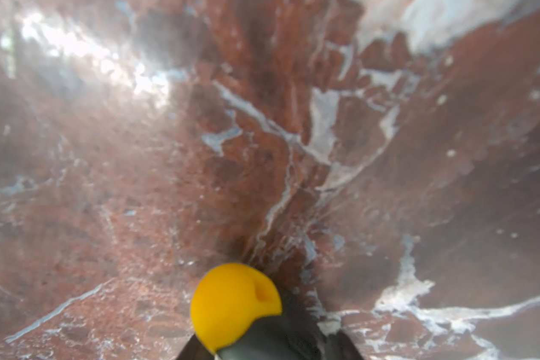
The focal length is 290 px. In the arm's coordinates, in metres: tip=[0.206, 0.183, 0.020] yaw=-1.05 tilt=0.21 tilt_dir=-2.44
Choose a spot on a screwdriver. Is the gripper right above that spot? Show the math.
Screwdriver: at (236, 306)
Going straight down, the gripper lands at: (268, 299)
Error right in the picture ≈ -0.010 m
Error up in the picture ≈ 0.024 m (measured in the arm's xy plane; from this camera angle, the point appears below the landing spot)
Picture right, in the arm's axes = (cos(yaw), sin(yaw)) = (cos(-1.05), sin(-1.05)) = (0.498, -0.867)
Picture up, in the arm's axes = (-sin(yaw), cos(yaw)) = (0.867, 0.498)
Move = error right · picture right + error up · picture up = -0.010 · (0.498, -0.867) + 0.024 · (0.867, 0.498) = (0.016, 0.021) m
Target = tip + move = (0.206, 0.183) + (0.016, 0.021) = (0.222, 0.204) m
Distance to move = √(0.016² + 0.021²) = 0.026 m
Lined up (within 0.02 m)? 0.026 ≥ 0.02, so no
